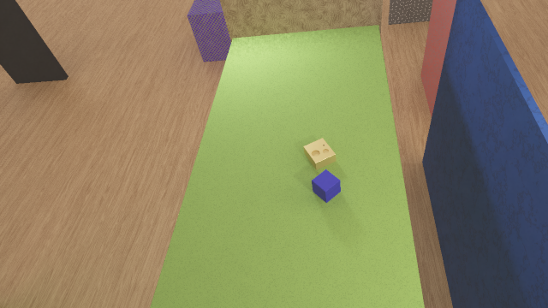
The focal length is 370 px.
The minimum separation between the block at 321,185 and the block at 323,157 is 4.9cm.
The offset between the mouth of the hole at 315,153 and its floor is 0.6cm.
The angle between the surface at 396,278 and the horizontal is 0 degrees.
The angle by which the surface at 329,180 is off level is 1 degree.
